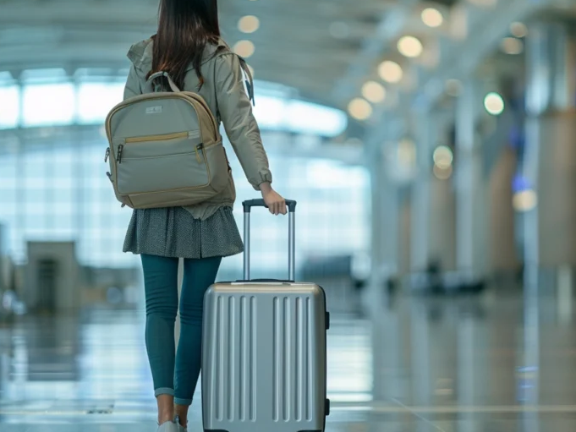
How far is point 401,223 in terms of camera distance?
58273 mm

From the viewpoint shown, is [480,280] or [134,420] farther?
[480,280]

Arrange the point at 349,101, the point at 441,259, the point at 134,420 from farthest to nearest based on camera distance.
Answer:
the point at 349,101 → the point at 441,259 → the point at 134,420

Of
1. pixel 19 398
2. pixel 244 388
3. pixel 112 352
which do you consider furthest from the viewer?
pixel 112 352

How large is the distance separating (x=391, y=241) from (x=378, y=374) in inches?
2090

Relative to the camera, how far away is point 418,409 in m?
5.28

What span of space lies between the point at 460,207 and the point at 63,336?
28467 mm

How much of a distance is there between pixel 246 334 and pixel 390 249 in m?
56.9

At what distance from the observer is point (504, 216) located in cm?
3880

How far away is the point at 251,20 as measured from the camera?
4261cm

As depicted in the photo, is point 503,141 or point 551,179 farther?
point 503,141

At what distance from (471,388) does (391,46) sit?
38.2m

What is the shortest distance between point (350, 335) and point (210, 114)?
8560mm

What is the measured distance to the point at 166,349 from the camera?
4.08 metres

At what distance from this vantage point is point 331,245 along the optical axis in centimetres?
6198

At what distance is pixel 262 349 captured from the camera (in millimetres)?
3730

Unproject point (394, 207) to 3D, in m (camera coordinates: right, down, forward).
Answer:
(5.67, -0.45, 59.96)

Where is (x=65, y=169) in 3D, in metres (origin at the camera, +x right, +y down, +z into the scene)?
(-10.76, -2.26, 55.24)

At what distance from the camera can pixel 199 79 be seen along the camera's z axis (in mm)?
4103

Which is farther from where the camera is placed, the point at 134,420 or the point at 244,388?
the point at 134,420

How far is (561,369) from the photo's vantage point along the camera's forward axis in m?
7.38

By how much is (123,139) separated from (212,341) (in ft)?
2.54

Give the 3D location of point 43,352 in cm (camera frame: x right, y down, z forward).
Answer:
(-211, 118, 988)
